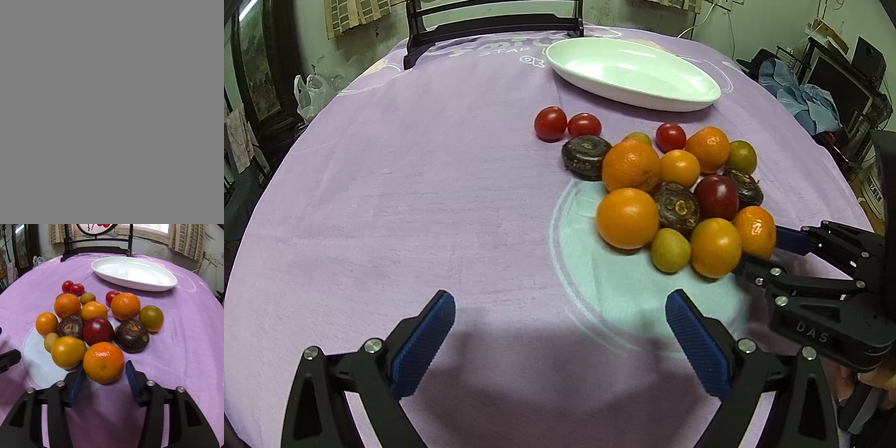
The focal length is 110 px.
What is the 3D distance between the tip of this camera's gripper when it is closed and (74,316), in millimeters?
80

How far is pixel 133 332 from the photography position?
12.6 centimetres

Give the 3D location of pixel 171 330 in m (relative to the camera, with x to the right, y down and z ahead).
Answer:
(0.100, -0.009, 0.159)

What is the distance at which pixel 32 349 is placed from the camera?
0.420ft

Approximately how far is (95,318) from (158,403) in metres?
0.11

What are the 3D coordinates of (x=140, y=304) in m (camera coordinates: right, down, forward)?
(0.041, -0.046, 0.147)

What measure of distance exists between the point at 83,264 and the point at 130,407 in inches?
17.10

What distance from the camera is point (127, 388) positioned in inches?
4.28

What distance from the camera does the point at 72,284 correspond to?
20.2 cm

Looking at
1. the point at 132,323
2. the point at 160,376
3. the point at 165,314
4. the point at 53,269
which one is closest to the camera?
the point at 160,376

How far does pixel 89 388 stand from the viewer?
0.11m

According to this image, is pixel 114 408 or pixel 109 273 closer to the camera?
pixel 114 408

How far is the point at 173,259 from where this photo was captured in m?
0.70

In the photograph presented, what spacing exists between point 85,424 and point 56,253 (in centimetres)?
162.5

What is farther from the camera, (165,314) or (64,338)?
(165,314)

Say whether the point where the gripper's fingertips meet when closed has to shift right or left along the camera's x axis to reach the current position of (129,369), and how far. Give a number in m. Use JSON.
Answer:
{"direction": "right", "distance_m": 0.024}

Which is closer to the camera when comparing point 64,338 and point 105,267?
point 64,338

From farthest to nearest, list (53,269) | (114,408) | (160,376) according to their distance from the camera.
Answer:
(53,269) → (160,376) → (114,408)

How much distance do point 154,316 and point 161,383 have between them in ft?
0.28

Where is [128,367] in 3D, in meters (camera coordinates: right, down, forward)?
(0.017, 0.032, 0.105)

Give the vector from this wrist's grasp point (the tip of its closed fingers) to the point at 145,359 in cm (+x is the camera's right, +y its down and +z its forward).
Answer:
(5.0, -0.7, 0.1)

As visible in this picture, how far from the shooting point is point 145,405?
0.07 m

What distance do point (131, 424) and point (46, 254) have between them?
1.81 meters

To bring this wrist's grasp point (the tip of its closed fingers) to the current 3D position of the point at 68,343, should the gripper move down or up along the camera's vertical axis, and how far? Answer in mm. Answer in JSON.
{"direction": "up", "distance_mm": 29}

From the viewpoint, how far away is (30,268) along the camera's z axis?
918 mm

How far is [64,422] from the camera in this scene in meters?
0.04

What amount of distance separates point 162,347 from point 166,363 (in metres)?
0.03
